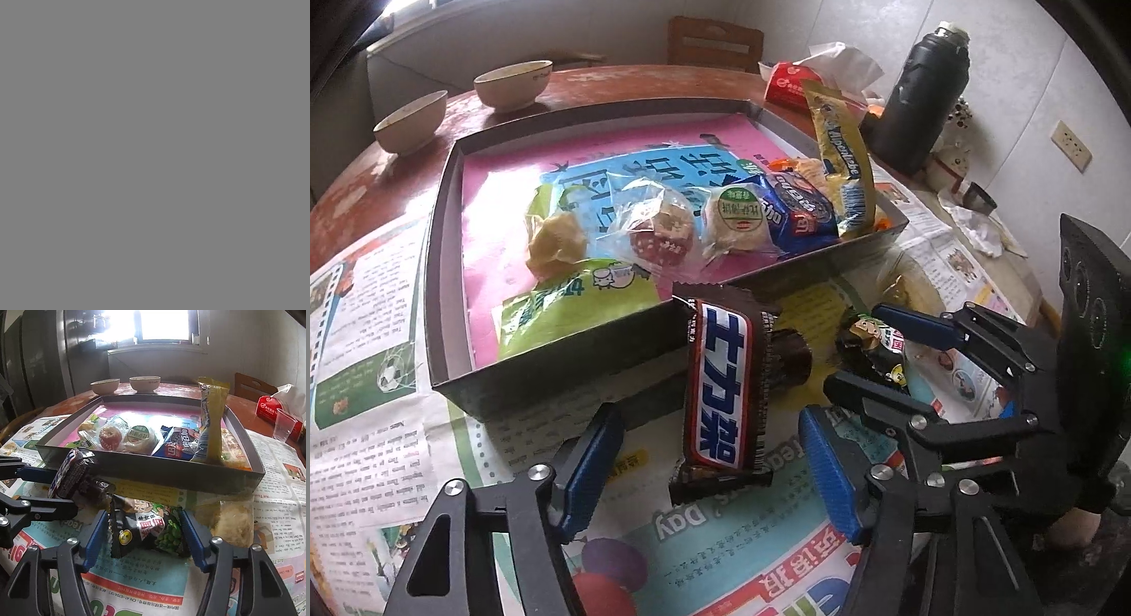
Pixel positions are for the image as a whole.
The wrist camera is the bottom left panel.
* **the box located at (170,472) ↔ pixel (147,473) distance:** 24 millimetres
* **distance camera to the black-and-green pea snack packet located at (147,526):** 94 millimetres
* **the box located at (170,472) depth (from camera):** 140 millimetres
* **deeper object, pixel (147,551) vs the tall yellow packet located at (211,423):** The tall yellow packet located at (211,423)
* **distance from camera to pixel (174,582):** 82 millimetres
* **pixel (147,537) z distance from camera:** 93 millimetres
